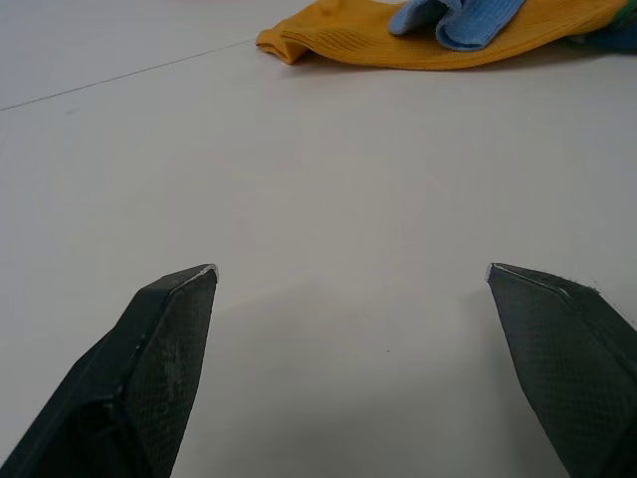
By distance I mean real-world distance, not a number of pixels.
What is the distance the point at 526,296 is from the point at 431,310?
0.041 meters

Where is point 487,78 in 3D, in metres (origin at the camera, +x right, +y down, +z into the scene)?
(0.090, -0.086, 0.208)

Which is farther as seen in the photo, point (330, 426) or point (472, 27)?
point (472, 27)

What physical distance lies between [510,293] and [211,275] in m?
0.070

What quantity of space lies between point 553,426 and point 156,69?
1.090 feet

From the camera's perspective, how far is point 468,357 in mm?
107

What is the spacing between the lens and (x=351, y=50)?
0.747 feet

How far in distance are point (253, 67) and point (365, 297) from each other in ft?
0.679

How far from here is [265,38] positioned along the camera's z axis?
10.27 inches

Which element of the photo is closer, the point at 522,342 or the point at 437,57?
the point at 522,342

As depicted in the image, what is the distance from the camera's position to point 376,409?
0.104 metres

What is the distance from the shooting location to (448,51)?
0.719ft

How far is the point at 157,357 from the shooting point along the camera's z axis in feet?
0.211

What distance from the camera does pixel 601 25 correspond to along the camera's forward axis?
191 mm

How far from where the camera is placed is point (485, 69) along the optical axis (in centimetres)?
21.4

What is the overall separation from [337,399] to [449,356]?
33 mm

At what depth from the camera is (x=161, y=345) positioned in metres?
0.066

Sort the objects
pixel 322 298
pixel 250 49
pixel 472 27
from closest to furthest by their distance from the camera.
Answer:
pixel 322 298
pixel 472 27
pixel 250 49

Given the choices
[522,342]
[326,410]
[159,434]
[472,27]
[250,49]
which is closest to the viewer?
[159,434]

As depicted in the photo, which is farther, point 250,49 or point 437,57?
point 250,49

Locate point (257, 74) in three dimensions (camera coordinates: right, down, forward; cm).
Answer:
(-4.1, -11.0, 26.1)

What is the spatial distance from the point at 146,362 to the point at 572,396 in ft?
0.237

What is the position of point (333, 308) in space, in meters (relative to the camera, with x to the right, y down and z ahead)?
(0.005, 0.022, 0.127)
